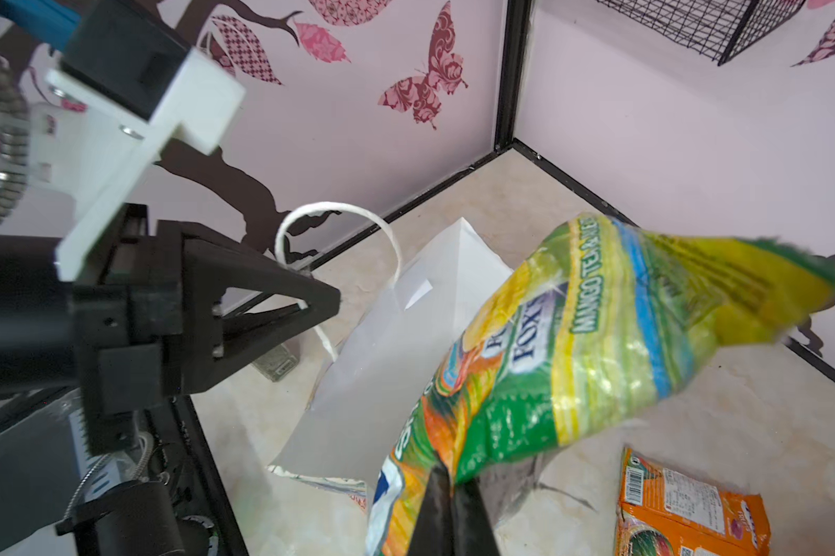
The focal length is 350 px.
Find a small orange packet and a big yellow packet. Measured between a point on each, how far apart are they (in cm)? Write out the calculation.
Small orange packet: pixel (690, 527), depth ≈ 37.2 cm
Big yellow packet: pixel (624, 303), depth ≈ 7.6 cm
Gap across the image ≈ 32.3 cm
Depth gap = 37.2 − 7.6 = 29.6 cm
Distance = √(gap across the image² + depth gap²) = √(32.3² + 29.6²) = 43.8 cm
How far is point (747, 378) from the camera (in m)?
0.488
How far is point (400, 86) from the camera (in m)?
0.571
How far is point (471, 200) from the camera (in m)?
0.678
